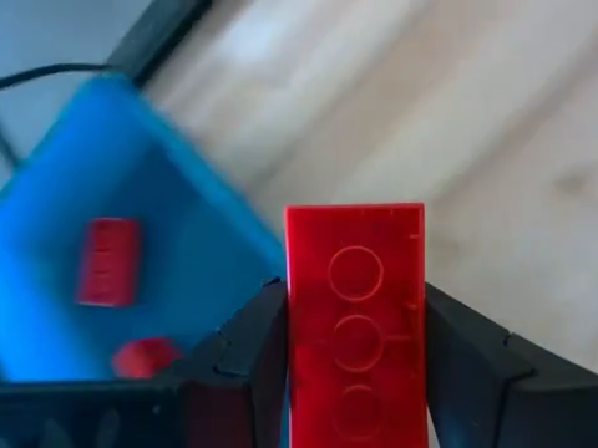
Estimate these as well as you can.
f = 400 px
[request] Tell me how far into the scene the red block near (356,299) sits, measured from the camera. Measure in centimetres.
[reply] 8.8
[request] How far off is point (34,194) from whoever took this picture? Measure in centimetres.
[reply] 30.3
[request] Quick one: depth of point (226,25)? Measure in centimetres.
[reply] 31.7
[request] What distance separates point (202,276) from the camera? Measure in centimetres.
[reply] 29.5
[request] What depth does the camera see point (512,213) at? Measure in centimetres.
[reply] 22.6
